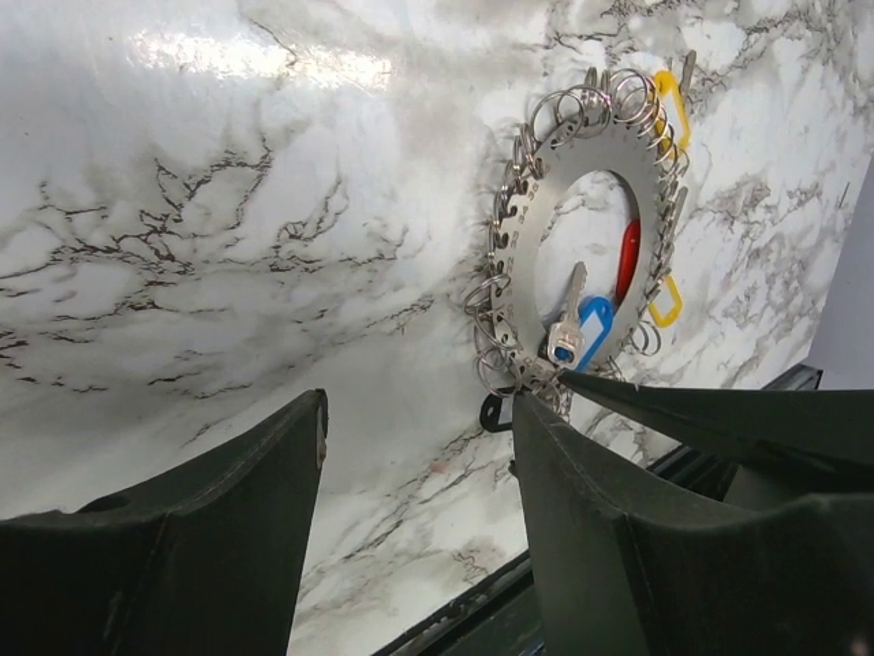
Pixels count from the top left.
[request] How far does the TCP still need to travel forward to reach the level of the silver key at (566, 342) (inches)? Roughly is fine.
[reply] Approx. 3 inches.
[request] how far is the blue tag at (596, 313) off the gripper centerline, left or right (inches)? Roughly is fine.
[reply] From here, 3 inches right.
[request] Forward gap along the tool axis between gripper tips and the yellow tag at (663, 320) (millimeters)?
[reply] Roughly 153 millimeters.
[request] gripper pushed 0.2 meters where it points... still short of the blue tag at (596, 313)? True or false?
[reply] False
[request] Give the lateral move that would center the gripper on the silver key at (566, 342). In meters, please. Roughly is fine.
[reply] Estimate: 0.07 meters right.
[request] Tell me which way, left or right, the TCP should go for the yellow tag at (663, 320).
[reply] Right, that's it.
